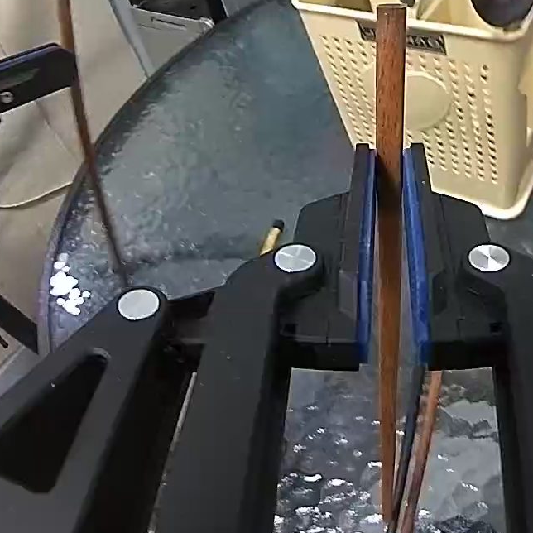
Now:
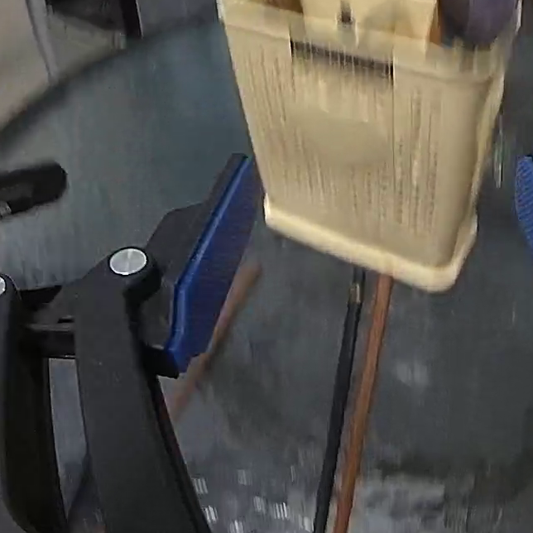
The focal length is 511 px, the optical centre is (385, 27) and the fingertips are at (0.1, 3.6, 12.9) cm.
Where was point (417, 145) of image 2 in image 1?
[473, 101]
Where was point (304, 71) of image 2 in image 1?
[373, 49]
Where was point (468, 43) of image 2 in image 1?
[503, 12]
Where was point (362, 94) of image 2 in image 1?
[423, 63]
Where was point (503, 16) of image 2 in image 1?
out of view
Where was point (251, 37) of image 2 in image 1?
[328, 22]
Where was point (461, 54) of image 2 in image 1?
[498, 21]
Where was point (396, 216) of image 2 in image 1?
[465, 164]
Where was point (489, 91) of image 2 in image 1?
[532, 46]
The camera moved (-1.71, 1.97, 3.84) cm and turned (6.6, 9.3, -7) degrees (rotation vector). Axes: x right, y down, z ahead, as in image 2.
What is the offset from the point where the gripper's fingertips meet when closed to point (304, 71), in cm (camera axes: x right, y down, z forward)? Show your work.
In image 1: (373, 49)
Lens distortion: small
Corrected for the turn = (373, 49) rotated by (-6.6, -9.3, 7) degrees = (282, 103)
Disparity in y = 103 − 71 = 32 px
Pixels from centre = 103 − 27 = 76 px
Depth = (focal length × move down − pixels from centre × move ahead) / disparity = (511 × 1.97 − 76 × 3.84) / 32 = (1006.67 − 291.84) / 32 = 714.83 / 32 = 22.3 cm
Right of the camera = (x − centre x) × depth / focal length = (304 − 385) × 22.3 / 511 = -3.5 cm
Down from the camera = (y − centre y) × depth / focal length = (71 − 27) × 22.3 / 511 = 1.9 cm
From the fingertips = (right, down, depth) − fingertips = (-3.5, 1.9, 22.3) − (0.1, 3.6, 12.9) = (-3.6, -1.7, 9.4) cm
If I closed now, would that point be between the fingertips? no
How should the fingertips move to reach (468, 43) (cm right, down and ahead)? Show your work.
In image 1: (503, 12)
Lens distortion: small
Corrected for the turn = (503, 12) rotated by (-6.6, -9.3, 7) degrees = (416, 80)
Disparity in x = 416 − 468 = -52 px
Pixels from centre = 416 − 385 = 31 px
Depth = (focal length × move right − pixels from centre × move ahead) / disparity = (511 × (-1.71) − 31 × 3.84) / (-52) = (-873.81 − 119.04) / (-52) = -992.85 / (-52) = 19.1 cm
Right of the camera = (x − centre x) × depth / focal length = (468 − 385) × 19.1 / 511 = 3.1 cm
Down from the camera = (y − centre y) × depth / focal length = (43 − 27) × 19.1 / 511 = 0.6 cm
From the fingertips = (right, down, depth) − fingertips = (3.1, 0.6, 19.1) − (0.1, 3.6, 12.9) = (3.0, -3.0, 6.2) cm
If I closed now, would that point be between the fingertips? no
